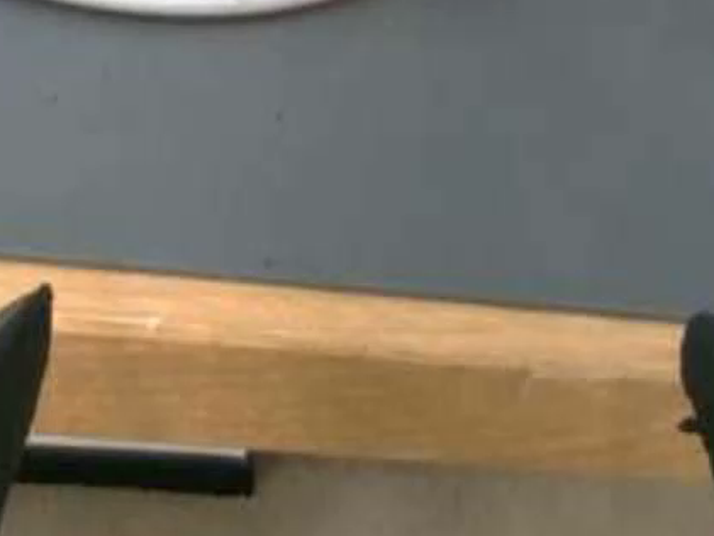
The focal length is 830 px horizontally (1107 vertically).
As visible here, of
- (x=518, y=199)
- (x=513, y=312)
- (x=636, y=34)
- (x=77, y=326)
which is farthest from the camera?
(x=636, y=34)

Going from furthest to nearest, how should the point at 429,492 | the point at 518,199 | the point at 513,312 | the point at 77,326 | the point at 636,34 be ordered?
the point at 429,492, the point at 636,34, the point at 518,199, the point at 513,312, the point at 77,326

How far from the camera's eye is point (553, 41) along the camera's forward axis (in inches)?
10.25

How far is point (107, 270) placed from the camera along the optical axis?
15.9 centimetres

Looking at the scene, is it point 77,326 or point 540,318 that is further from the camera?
point 540,318

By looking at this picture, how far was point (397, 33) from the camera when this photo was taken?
247 mm

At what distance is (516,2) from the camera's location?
27.6 cm

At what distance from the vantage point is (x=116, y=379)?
15.4 cm

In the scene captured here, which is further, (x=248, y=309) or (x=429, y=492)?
(x=429, y=492)

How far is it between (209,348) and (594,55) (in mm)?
155

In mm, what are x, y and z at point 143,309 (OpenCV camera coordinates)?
(-41, 6, 154)

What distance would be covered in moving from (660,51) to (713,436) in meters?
0.171

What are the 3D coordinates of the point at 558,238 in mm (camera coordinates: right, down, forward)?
(45, -5, 190)

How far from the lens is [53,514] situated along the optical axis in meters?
1.048

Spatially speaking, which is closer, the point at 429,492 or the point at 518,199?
the point at 518,199

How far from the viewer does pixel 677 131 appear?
0.233m

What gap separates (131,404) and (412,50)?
0.124 metres

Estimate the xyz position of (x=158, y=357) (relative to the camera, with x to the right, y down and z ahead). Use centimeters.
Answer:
(-3.8, 1.3, 15.3)

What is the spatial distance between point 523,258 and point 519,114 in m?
0.052

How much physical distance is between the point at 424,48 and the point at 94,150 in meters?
0.103

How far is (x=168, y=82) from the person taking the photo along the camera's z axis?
0.680ft

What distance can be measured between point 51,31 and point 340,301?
0.105 m

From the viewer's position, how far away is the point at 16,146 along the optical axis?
18.0 centimetres
